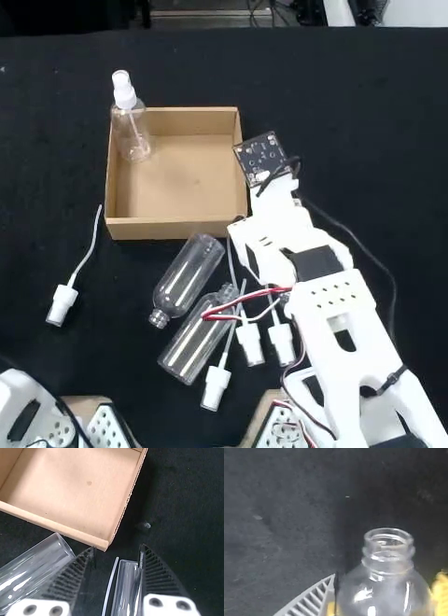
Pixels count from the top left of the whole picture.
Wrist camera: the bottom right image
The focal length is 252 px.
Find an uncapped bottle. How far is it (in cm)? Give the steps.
Location: (386, 590)
Endpoints: (336, 605), (432, 605)
Apparent span = 432 - 336 = 96 px
Actual span ≈ 4.3 cm
Distance from the camera = focal length · actual span / apparent span = 252 · 4.3 / 96 = 11.3 cm
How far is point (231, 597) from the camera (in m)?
0.157
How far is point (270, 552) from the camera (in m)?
0.140
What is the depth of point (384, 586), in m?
0.110
